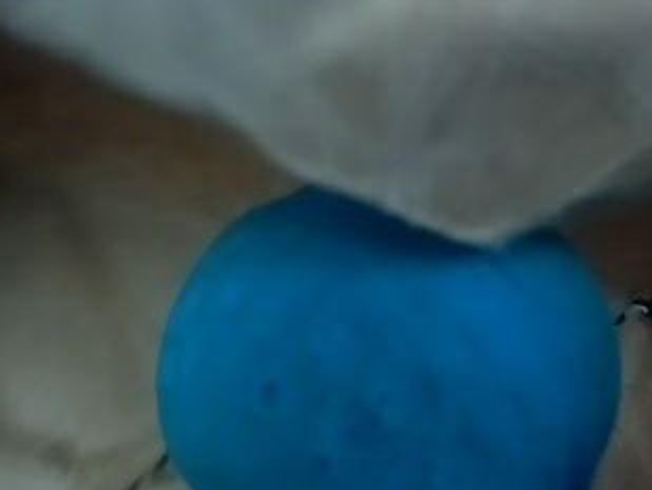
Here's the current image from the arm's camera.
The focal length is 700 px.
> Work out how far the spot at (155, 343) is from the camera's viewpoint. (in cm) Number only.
12.5
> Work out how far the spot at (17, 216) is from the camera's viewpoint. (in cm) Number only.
12.6
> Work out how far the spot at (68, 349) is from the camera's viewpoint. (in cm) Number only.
12.2
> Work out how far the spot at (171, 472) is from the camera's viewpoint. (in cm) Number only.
12.0
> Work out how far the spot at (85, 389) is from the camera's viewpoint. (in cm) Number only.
12.1
